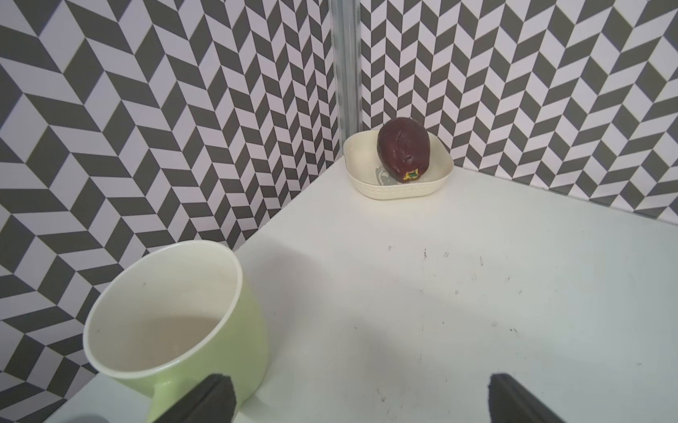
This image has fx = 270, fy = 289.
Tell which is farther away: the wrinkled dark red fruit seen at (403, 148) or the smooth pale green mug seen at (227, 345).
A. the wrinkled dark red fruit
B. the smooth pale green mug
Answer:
A. the wrinkled dark red fruit
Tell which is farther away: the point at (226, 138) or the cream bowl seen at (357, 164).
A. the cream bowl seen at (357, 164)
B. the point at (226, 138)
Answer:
A. the cream bowl seen at (357, 164)
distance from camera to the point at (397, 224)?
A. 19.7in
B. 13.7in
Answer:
B. 13.7in
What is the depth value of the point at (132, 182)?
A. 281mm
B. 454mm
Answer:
A. 281mm
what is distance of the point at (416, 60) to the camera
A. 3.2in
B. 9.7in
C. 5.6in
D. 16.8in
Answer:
D. 16.8in
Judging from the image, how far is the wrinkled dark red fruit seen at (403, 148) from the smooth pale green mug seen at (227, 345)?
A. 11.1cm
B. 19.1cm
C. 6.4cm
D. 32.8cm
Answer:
D. 32.8cm
